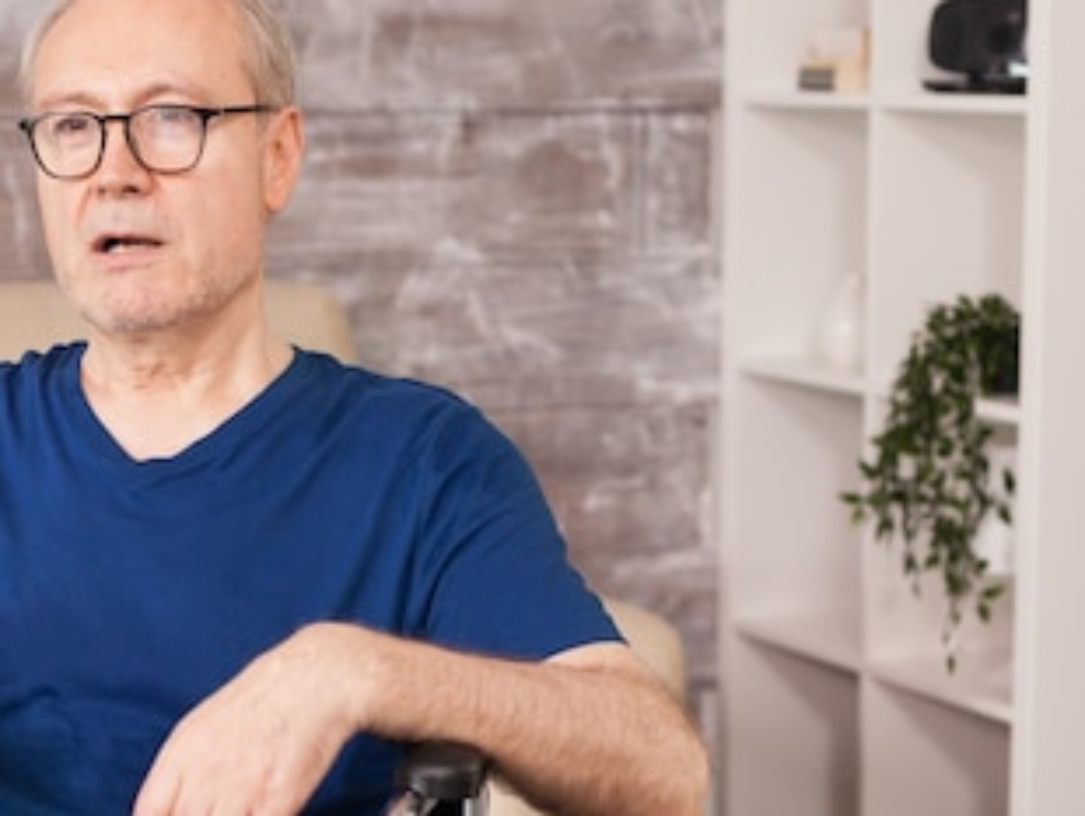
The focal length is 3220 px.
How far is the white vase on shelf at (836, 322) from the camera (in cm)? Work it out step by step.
Edge pixels: (846, 273), (843, 374)
True size ≈ 12.5 cm
Size in the image = √((846 − 843)² + (374 − 273)²) = 101 px
Depth = focal length × true size / size in the image = 3220 × 12.5 / 101 = 398.5 cm
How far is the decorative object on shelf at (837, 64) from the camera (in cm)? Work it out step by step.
Edge pixels: (798, 70), (868, 70)
True size ≈ 8.7 cm
Size in the image = 868 − 798 = 70 px
Depth = focal length × true size / size in the image = 3220 × 8.7 / 70 = 400.2 cm
